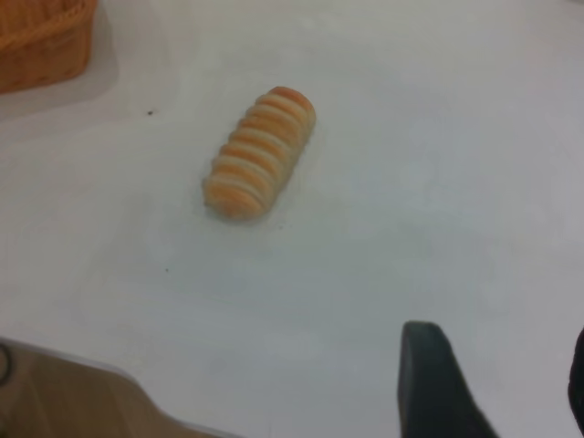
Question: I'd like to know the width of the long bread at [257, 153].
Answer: ~2.5 inches

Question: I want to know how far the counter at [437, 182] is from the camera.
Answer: ~20.8 inches

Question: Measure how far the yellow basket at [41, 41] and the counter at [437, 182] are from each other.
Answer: ~14.9 inches

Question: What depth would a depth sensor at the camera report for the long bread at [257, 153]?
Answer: ~18.8 inches

